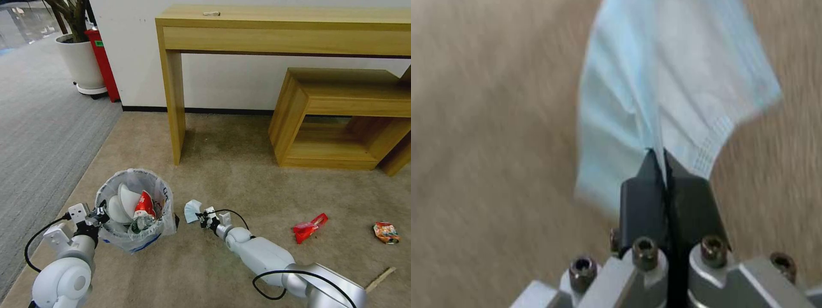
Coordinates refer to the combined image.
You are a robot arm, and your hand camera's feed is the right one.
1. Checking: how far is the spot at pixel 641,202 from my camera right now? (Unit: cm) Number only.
11.4
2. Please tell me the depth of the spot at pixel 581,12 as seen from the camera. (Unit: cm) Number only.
37.8
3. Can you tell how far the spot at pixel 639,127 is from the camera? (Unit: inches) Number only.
6.5
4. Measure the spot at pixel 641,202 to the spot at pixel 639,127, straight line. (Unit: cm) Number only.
5.6
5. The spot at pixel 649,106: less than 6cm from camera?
no
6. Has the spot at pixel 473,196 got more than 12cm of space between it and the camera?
yes
